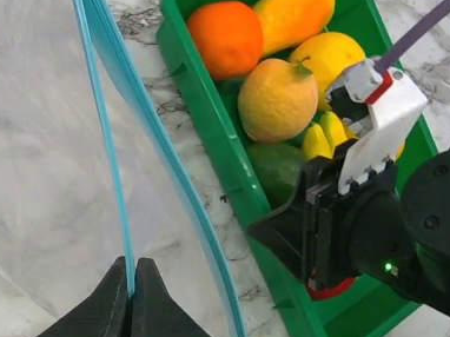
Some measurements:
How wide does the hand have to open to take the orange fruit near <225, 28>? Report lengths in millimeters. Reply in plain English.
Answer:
Looks like 64 millimetres.
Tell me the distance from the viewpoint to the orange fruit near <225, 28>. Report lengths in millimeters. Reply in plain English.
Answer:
Its depth is about 413 millimetres.
